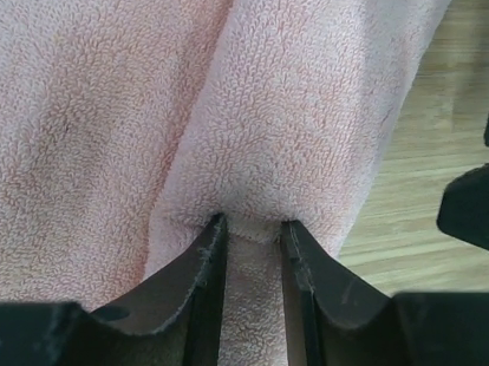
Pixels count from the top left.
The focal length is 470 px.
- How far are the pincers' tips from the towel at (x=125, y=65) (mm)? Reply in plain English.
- The gap between the jaw tips and the towel at (x=125, y=65) is about 67 millimeters.
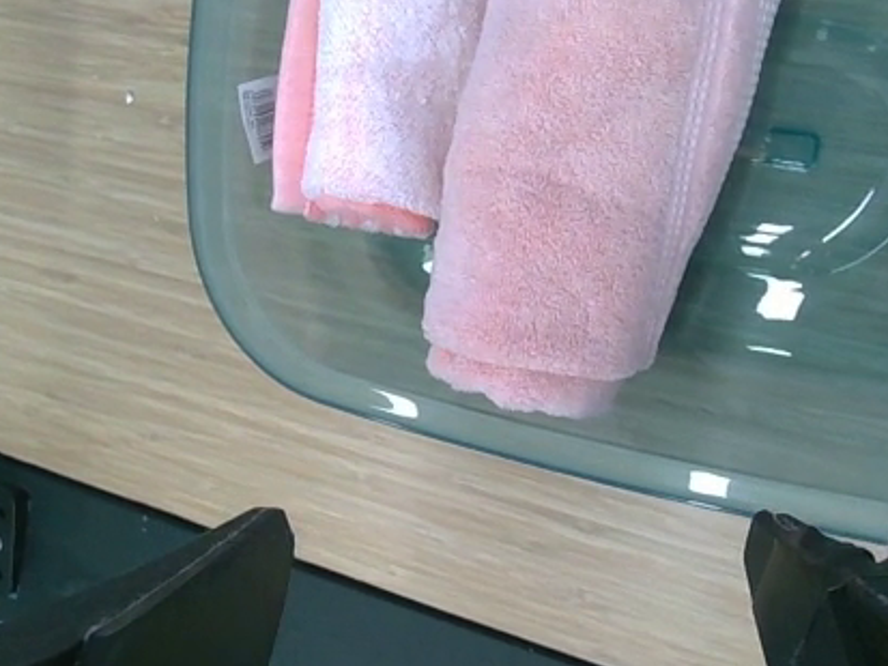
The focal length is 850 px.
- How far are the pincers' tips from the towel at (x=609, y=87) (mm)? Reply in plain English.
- The gap between the jaw tips and the towel at (x=609, y=87) is about 171 millimeters.
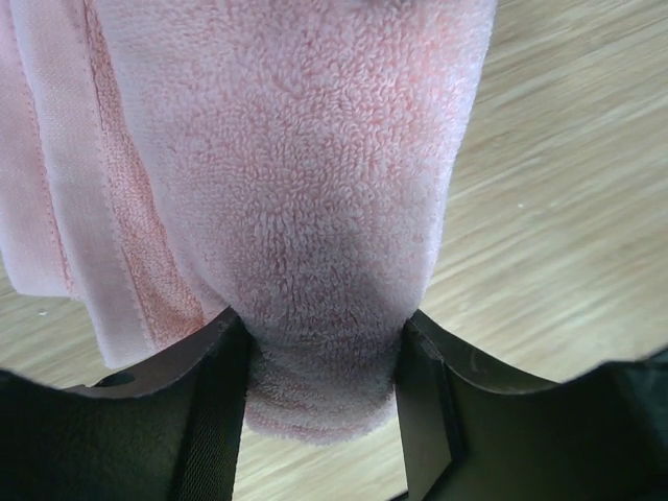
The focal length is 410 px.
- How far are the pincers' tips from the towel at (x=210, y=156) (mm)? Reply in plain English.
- The gap between the jaw tips and the towel at (x=210, y=156) is about 75 millimeters.
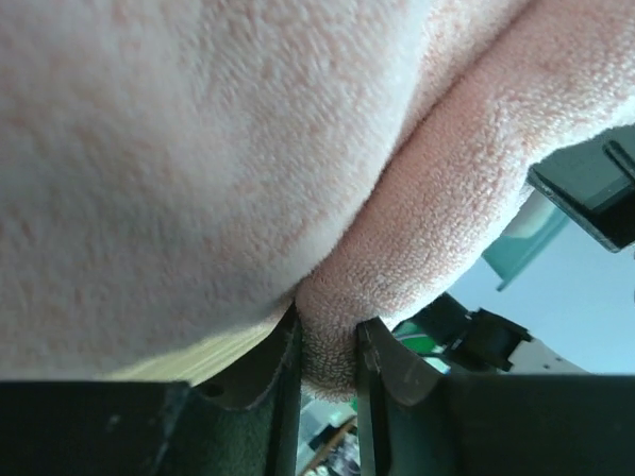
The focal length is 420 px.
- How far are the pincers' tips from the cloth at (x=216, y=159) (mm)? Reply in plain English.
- The gap between the jaw tips and the cloth at (x=216, y=159) is about 71 millimeters.
